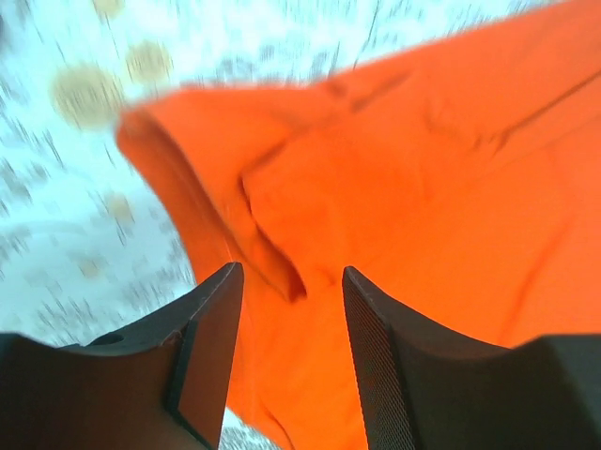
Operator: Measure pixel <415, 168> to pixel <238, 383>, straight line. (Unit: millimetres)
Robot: The segment joining pixel <415, 168> and pixel <238, 383> has a length of 193 mm.
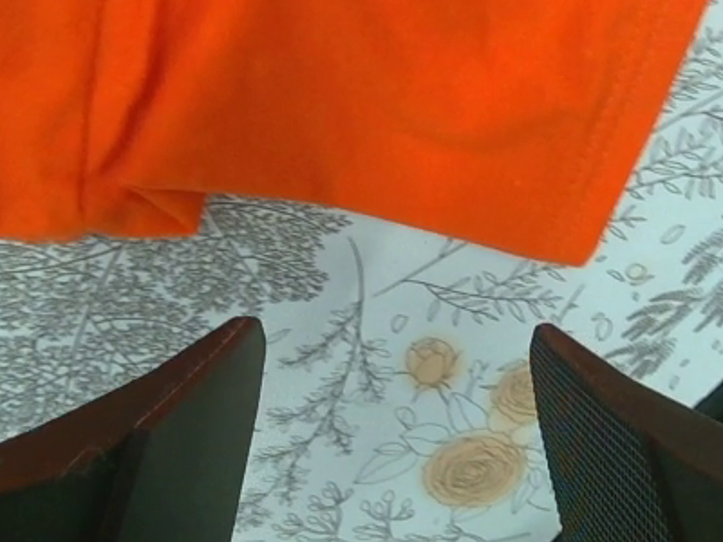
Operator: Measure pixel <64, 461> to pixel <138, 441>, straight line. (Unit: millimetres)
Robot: The segment joining pixel <64, 461> and pixel <138, 441> has a length of 10 mm.
